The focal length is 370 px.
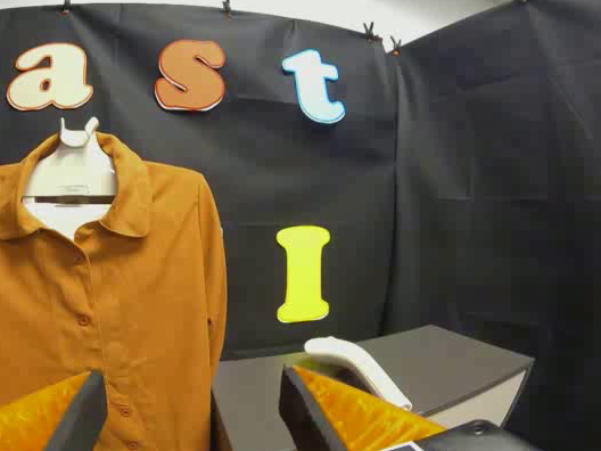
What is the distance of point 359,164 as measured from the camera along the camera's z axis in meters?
1.183

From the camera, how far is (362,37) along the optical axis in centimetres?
124.2

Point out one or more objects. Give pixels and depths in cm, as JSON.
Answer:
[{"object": "rust-orange buttoned shirt", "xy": [81, 294], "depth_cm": 42.1}, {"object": "white mannequin torso", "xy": [71, 174], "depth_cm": 44.9}, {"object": "low grey cabinet", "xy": [434, 368], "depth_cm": 55.9}, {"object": "white garment steamer", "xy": [360, 366], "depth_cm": 52.5}]

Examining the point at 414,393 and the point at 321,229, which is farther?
the point at 321,229

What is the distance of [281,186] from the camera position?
105.6cm

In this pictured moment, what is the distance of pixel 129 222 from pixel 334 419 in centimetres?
42.6

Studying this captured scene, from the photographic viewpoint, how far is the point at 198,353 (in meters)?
0.476

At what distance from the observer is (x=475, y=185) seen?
3.532 ft

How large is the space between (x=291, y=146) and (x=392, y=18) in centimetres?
90.4

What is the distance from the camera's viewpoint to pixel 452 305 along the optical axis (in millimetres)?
1122

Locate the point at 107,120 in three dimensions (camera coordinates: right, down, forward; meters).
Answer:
(-0.479, -0.316, 0.826)

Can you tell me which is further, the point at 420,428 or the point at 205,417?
the point at 205,417

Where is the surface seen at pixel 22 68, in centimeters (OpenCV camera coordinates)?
(-70.8, -49.7, 70.6)

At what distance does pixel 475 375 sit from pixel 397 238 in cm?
76.8

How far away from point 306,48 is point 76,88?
2.445 ft

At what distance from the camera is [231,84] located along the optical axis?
99.3 cm

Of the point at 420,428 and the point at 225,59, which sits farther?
the point at 225,59

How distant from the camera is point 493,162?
102.7 cm
